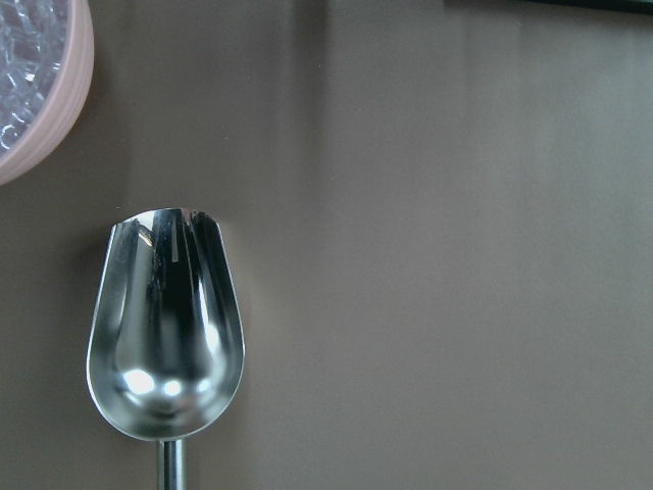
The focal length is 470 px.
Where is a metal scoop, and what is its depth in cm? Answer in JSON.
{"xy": [166, 356], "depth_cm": 30.9}
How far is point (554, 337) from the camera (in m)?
0.352
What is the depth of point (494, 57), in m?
0.345
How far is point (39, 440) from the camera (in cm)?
32.8
